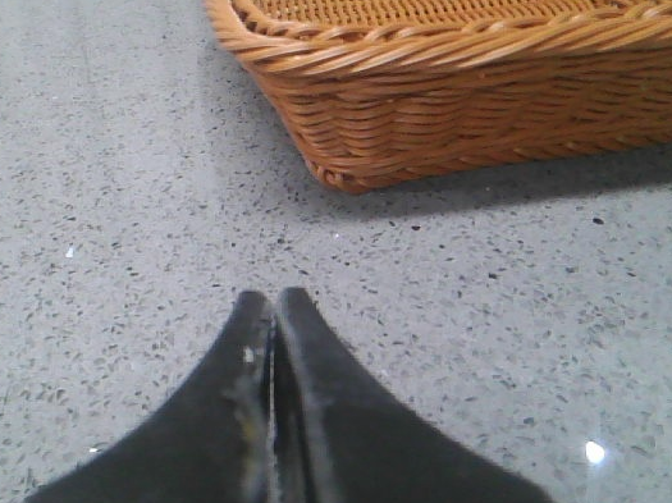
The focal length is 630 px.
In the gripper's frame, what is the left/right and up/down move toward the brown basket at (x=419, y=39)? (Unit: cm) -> 4.1 cm right / 4.9 cm up
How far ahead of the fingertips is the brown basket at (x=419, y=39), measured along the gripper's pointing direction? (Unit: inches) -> about 2.8 in
